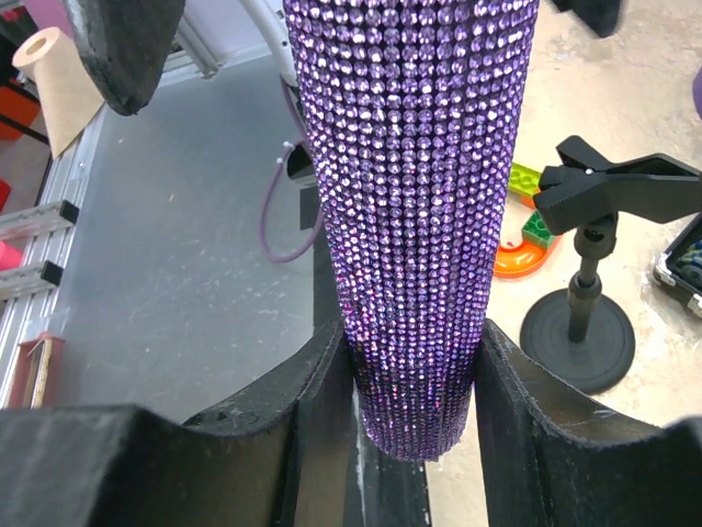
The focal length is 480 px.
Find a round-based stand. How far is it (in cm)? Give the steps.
Pixel: (590, 362)
Edges: (535, 303), (627, 369)
Span in pixels = √((627 − 535)² + (369 − 303)²) = 113 px
True span ≈ 10.7 cm
Distance = focal length × true span / span in pixels = 480 × 10.7 / 113 = 45.5 cm
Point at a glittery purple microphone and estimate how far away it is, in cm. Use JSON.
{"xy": [412, 65], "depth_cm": 6.8}
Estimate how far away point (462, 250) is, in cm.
9.6
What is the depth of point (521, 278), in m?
0.52
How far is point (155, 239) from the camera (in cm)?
67.2
